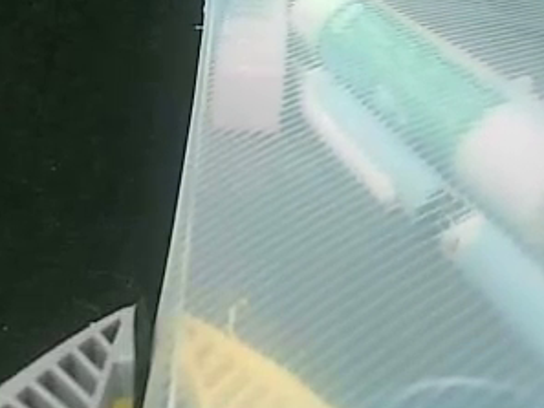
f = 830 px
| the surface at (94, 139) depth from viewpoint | 257mm |
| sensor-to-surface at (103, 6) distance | 267mm |
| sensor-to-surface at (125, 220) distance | 253mm |
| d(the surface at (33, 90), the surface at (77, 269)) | 58mm |
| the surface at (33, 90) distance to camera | 258mm |
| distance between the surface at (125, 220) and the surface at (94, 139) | 27mm |
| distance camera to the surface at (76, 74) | 261mm |
